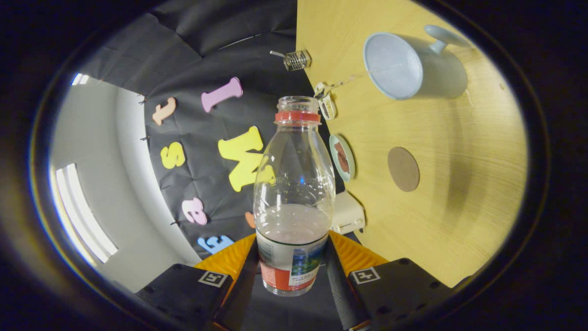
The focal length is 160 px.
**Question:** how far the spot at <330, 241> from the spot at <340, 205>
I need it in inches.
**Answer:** About 19.6 in.

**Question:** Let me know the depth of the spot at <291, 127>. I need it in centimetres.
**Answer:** About 9.8 cm.

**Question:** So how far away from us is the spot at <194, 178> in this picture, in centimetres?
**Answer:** About 101.1 cm.

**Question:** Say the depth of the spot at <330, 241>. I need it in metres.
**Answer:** About 0.114 m.

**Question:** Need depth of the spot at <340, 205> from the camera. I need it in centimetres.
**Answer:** About 57.8 cm.

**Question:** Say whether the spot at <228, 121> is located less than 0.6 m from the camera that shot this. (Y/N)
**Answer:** N.

